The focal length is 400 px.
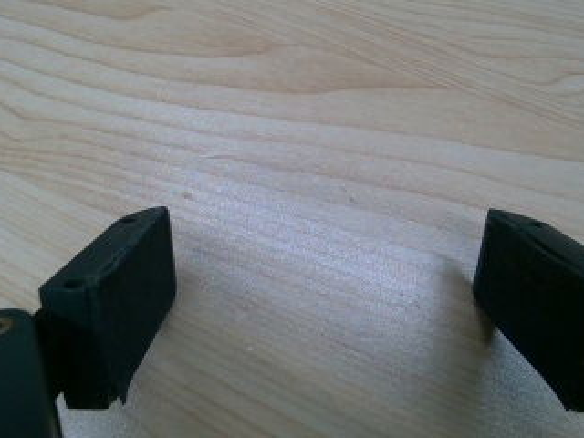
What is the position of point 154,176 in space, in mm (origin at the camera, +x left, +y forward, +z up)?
(41, 118, 13)

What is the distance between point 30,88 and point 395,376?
0.477ft

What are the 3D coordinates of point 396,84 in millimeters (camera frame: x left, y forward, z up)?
(-36, 135, 46)

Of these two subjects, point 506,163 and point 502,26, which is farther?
point 502,26

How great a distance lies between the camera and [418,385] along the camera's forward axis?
0.301 feet

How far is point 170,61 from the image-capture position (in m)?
0.140

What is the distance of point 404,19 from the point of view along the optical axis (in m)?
0.150

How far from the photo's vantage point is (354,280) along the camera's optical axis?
0.339 ft

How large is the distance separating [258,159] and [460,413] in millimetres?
85

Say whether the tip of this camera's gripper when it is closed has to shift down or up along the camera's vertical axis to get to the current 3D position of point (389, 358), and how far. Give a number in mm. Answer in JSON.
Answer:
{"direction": "down", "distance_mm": 25}

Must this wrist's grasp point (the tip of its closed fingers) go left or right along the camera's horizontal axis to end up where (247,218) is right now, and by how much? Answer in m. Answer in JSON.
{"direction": "left", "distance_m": 0.022}

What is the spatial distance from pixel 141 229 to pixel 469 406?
0.269ft

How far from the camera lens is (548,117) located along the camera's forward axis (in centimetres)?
12.8

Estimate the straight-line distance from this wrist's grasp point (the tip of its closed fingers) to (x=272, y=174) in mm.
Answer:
27

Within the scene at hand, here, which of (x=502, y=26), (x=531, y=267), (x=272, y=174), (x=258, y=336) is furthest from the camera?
(x=502, y=26)

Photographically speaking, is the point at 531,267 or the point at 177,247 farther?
the point at 177,247

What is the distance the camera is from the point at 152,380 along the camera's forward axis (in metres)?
0.093

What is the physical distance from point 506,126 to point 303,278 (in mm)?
83

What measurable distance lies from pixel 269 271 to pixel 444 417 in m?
0.053

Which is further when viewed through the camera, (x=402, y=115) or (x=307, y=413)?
(x=402, y=115)

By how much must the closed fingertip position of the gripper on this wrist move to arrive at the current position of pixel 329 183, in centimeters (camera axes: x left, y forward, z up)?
(-0.2, 0.4, 1.9)

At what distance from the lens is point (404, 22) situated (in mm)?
149

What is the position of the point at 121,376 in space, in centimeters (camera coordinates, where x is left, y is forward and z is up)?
(2.9, 6.6, -2.7)

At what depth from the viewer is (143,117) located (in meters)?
0.128

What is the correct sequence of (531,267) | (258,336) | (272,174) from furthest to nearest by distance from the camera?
(272,174), (258,336), (531,267)

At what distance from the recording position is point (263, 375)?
0.306 feet
